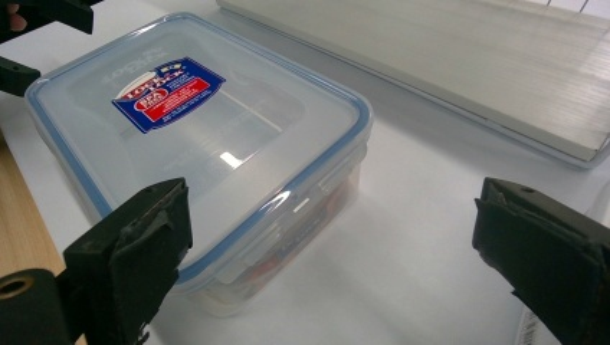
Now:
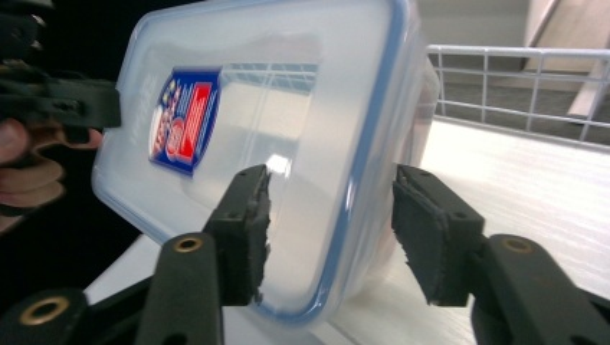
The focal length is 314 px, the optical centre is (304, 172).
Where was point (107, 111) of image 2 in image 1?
moved
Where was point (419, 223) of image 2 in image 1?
on the gripper
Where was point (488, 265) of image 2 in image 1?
on the gripper
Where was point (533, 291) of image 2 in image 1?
on the gripper
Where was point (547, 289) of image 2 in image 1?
on the gripper
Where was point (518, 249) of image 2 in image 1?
on the gripper
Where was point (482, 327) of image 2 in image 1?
on the gripper
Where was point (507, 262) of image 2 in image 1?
on the gripper
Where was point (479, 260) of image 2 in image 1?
on the gripper
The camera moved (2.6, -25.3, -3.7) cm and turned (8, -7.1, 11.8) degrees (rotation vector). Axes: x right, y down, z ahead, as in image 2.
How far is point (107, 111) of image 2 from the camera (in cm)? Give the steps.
In image 1: it moved, so can't triangulate
Depth ≈ 19.0 cm
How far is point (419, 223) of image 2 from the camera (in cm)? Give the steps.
In image 1: it moves with the camera, so can't triangulate
Depth ≈ 8.4 cm
